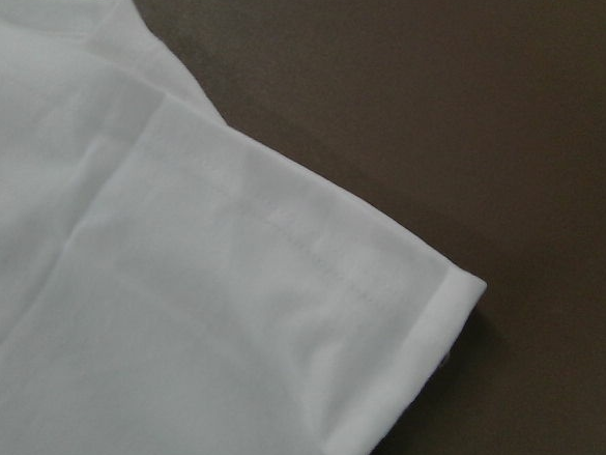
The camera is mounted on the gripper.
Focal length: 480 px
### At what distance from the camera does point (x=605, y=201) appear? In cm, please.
16.1 cm

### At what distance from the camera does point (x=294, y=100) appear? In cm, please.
17.2 cm

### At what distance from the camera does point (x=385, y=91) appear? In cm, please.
17.1 cm

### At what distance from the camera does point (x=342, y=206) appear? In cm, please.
16.3 cm

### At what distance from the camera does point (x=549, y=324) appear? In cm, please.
15.6 cm

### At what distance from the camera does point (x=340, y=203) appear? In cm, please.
16.3 cm

